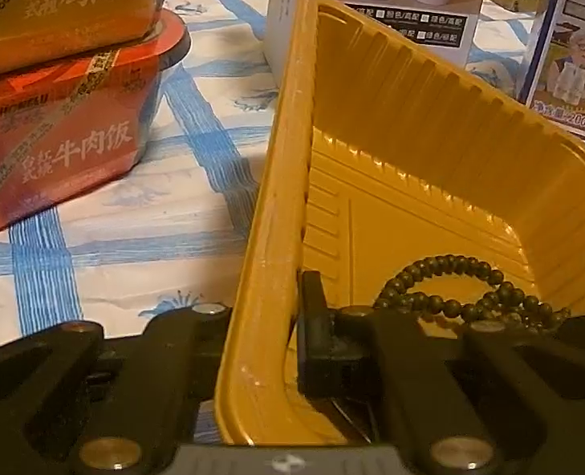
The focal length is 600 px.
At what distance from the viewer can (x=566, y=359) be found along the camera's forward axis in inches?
3.30

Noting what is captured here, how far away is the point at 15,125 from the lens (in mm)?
253

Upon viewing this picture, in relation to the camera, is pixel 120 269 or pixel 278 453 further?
pixel 120 269

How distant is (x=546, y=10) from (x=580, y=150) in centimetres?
17.1

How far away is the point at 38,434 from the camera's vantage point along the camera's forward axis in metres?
0.070

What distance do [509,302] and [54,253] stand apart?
224mm

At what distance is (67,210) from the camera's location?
31.2 centimetres

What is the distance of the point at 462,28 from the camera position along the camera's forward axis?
1.348ft

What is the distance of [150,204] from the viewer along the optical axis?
331mm

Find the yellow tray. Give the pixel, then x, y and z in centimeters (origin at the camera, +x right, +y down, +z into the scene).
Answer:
[432, 141], at (8.2, -5.4, 33.7)

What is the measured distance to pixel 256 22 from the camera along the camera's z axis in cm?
60.1

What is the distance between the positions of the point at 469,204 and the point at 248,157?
14.4 centimetres

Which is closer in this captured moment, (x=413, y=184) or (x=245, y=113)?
(x=413, y=184)

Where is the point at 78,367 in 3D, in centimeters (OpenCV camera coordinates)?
(-3.3, 2.1, 8.7)

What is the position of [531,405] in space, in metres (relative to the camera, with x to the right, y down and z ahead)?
(0.031, 0.023, 0.072)

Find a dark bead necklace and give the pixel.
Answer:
(465,294)

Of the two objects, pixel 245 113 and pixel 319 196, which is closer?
pixel 319 196

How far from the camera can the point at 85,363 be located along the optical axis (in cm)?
8.9

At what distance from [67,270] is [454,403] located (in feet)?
0.774
